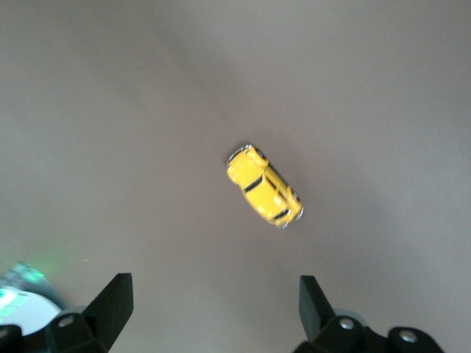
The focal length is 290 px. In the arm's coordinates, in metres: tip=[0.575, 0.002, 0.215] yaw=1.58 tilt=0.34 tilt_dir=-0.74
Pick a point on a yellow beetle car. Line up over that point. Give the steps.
Yellow beetle car: pixel (268, 194)
Where the gripper would land: (262, 176)
Offset right in the picture ≈ 0.009 m
Offset up in the picture ≈ -0.019 m
Picture right, in the arm's axes = (cos(yaw), sin(yaw)) = (cos(1.58), sin(1.58)) = (-0.009, 1.000)
Picture up, in the arm's axes = (-sin(yaw), cos(yaw)) = (-1.000, -0.009)
Move = offset right * picture right + offset up * picture up = 0.009 * (-0.009, 1.000) + (-0.019) * (-1.000, -0.009) = (0.019, 0.009) m
Target = tip + move = (0.575, 0.002) + (0.019, 0.009) = (0.594, 0.011) m
Length of the move = sqrt(0.019^2 + 0.009^2) = 0.021 m
Lined up to begin with (within 0.02 m)? 0.021 >= 0.02, so no
